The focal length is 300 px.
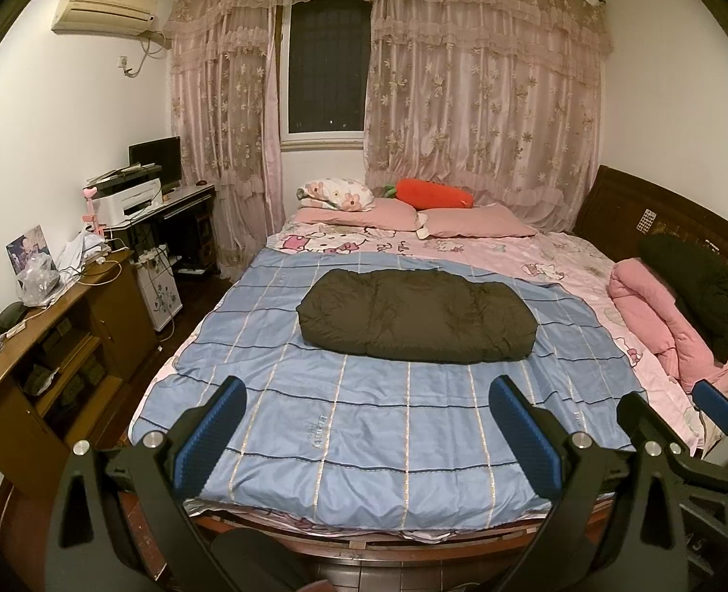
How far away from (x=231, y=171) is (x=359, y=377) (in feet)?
5.45

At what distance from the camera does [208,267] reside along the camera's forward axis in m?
1.94

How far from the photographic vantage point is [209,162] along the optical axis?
1.70m

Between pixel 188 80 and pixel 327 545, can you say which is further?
pixel 188 80

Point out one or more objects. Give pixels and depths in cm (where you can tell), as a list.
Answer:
- bed [366,469]: 46.3 cm
- curtained window [325,64]
- folded coat [417,317]: 71.6 cm
- blue sheet [366,421]: 56.7 cm

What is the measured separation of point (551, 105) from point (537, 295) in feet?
4.72

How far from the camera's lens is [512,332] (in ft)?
2.28

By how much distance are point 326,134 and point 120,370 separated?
181.5 cm

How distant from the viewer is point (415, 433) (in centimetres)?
54.0

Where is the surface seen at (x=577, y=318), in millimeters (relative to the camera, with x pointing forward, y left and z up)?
(849, -757, -81)

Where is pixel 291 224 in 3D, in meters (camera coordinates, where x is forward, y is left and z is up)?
(1.534, 0.392, 0.382)

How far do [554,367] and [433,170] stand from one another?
1.43 m

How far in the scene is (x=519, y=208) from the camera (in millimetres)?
1748

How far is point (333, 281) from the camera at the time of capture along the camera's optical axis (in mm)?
814

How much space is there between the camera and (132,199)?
110.3 cm

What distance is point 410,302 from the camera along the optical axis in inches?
29.51

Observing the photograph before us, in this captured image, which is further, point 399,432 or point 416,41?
point 416,41

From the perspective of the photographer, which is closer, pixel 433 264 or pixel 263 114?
pixel 433 264
